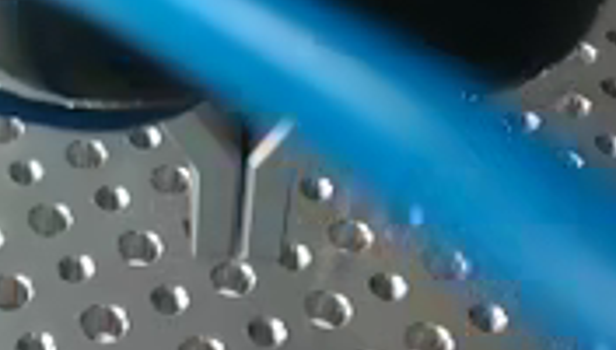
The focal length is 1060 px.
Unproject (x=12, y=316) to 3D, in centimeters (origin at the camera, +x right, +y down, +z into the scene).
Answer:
(-5.6, 2.7, 19.8)

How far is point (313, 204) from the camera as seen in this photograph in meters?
0.229

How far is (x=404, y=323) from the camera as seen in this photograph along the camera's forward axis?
8.39 inches

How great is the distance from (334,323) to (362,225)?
25 millimetres

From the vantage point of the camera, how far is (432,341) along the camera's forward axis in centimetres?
21.4

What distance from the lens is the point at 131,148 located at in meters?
0.230

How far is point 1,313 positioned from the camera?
7.79 inches

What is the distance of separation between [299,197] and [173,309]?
0.126ft

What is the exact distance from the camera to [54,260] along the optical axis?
0.208 m

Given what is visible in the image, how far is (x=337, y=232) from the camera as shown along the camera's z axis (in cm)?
22.7

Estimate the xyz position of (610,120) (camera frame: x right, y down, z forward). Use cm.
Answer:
(7.0, -1.3, 26.2)

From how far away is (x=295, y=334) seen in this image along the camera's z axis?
20.7 cm

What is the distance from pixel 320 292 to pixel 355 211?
0.023 m

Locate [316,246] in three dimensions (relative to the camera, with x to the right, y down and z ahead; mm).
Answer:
(2, 15, 222)

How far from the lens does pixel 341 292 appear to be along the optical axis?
215 millimetres
